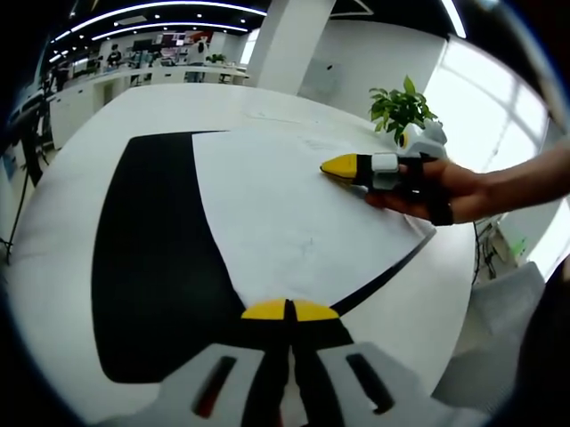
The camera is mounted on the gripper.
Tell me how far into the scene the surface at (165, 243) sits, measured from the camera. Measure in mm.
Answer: The surface at (165, 243) lies at roughly 123 millimeters from the camera.
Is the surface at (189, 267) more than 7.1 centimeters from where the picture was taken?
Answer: Yes.
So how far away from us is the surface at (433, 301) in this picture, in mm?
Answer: In this image, the depth of the surface at (433, 301) is roughly 160 millimeters.
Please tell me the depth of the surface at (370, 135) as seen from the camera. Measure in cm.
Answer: The surface at (370, 135) has a depth from the camera of 78.2 centimeters.
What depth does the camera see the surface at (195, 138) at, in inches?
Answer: The depth of the surface at (195, 138) is 9.9 inches.
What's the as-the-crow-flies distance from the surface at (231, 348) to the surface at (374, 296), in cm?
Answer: The estimated distance from the surface at (374, 296) to the surface at (231, 348) is 13.8 centimeters.
